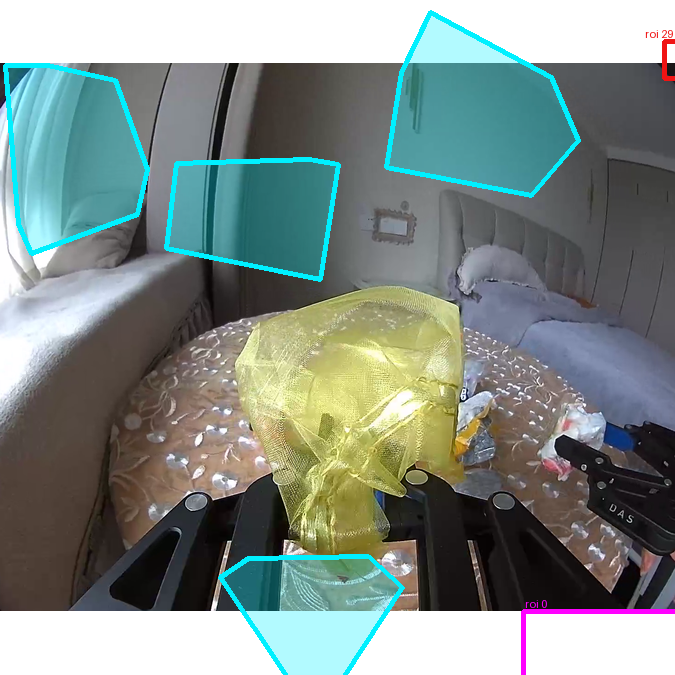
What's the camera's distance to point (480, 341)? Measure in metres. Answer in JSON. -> {"result_m": 0.61}
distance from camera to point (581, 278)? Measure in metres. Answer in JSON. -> {"result_m": 2.01}
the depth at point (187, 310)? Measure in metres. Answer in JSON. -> {"result_m": 0.68}
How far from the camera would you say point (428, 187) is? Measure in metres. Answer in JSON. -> {"result_m": 1.48}
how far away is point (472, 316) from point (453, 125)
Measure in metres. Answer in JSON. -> {"result_m": 1.26}
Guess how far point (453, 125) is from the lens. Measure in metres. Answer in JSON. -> {"result_m": 1.34}
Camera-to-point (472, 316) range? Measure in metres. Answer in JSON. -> {"result_m": 1.33}
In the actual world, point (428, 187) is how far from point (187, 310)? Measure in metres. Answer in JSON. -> {"result_m": 1.48}
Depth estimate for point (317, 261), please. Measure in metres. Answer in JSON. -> {"result_m": 1.51}
